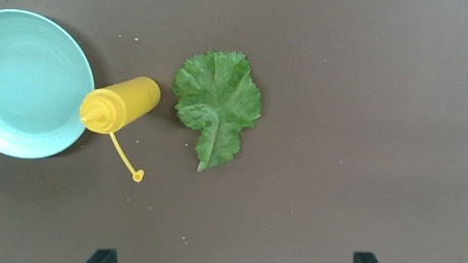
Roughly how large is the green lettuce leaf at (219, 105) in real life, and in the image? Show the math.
Actual size ≈ 14.3 cm
Edges: (201, 54), (236, 153)
Apparent size = √((236 − 201)² + (153 − 54)²) = 105 px
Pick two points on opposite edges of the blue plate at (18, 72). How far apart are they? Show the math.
Actual size ≈ 19.7 cm
Edges: (1, 152), (34, 13)
Apparent size = √((34 − 1)² + (152 − 13)²) = 143 px
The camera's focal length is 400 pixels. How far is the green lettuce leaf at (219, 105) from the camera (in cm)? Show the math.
Distance = focal length × actual size ÷ apparent size = 400 × 14.3 ÷ 105 = 54.5 cm
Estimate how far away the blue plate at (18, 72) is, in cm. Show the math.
Distance = focal length × actual size ÷ apparent size = 400 × 19.7 ÷ 143 = 55.1 cm
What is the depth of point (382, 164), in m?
0.567
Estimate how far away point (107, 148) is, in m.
0.568
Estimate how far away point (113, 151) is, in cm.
56.9
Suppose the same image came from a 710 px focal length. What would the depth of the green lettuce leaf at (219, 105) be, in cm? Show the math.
Distance = focal length × actual size ÷ apparent size = 710 × 14.3 ÷ 105 = 96.7 cm
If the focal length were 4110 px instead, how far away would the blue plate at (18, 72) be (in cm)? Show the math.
Distance = focal length × actual size ÷ apparent size = 4110 × 19.7 ÷ 143 = 566.2 cm
